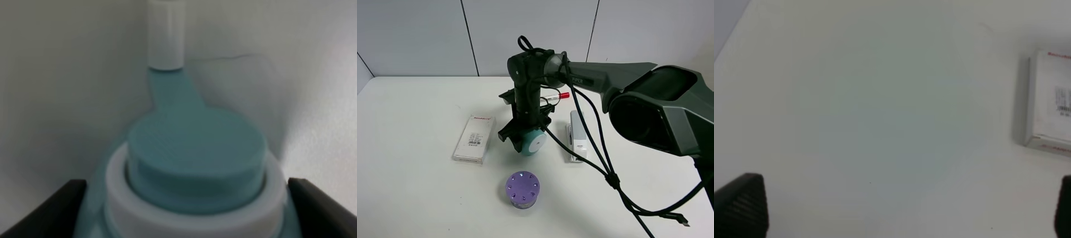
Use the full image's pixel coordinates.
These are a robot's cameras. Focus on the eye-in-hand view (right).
how much distance between gripper fingers and the white box near <1059, 105>
Use cm. Around 36.1 centimetres
